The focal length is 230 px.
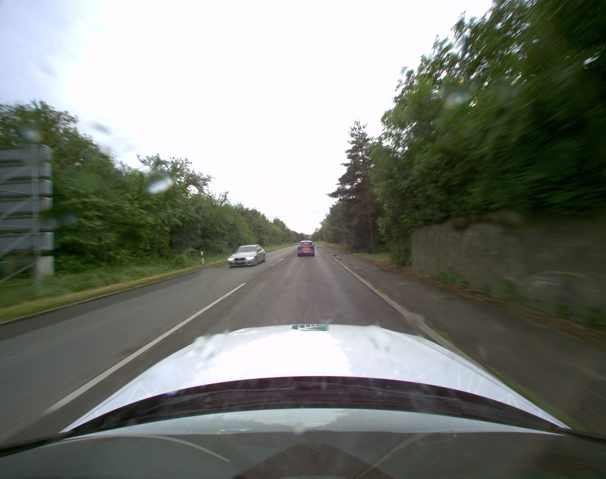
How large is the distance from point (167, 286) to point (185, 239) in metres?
15.3

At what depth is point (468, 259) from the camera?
233 inches

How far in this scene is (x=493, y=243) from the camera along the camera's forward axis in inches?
203

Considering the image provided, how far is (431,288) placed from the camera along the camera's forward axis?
6335mm

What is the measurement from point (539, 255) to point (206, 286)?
9.08 meters

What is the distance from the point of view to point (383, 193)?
9.32 m

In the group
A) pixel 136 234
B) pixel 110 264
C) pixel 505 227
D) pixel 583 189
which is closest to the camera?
pixel 583 189

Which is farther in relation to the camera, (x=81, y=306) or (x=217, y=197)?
(x=217, y=197)

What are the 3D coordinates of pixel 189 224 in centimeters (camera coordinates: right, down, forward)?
(-1053, -122, 2029)

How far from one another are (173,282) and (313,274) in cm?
607

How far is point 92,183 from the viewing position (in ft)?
35.9

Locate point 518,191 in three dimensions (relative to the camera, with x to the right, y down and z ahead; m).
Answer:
(3.72, -0.81, 3.99)

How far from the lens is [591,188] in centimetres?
324

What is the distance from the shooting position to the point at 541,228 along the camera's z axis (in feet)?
13.4

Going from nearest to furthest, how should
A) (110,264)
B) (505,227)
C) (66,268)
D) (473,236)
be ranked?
(505,227)
(473,236)
(66,268)
(110,264)

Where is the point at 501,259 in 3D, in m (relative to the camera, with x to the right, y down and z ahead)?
(4.20, 0.46, 4.90)

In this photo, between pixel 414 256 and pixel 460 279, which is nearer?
pixel 460 279

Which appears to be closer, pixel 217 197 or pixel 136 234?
pixel 136 234

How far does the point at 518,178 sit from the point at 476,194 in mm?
725

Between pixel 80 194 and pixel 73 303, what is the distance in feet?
22.3

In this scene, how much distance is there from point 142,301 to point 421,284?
821 cm

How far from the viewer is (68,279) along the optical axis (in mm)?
8615

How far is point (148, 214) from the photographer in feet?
53.1
